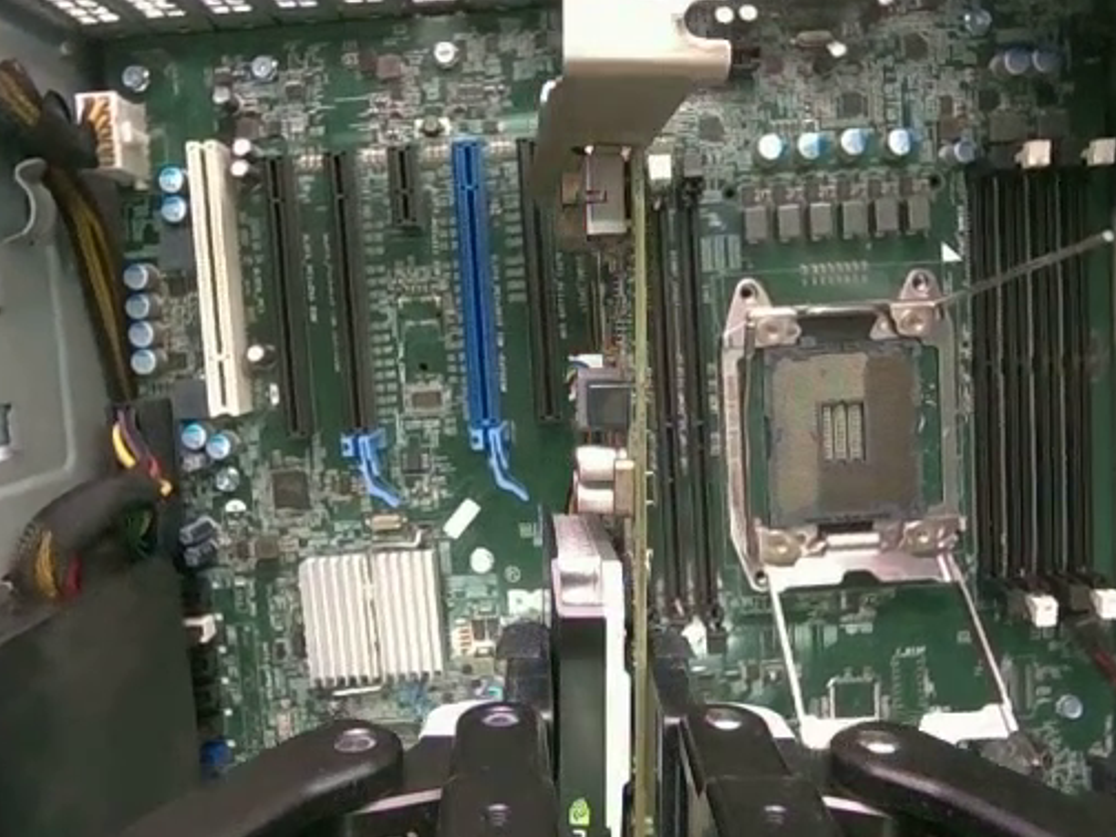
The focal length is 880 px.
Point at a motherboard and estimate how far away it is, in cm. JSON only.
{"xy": [401, 359], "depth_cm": 28.5}
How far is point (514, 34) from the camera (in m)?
0.278
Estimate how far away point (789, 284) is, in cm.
28.3
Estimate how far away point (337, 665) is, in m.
0.284
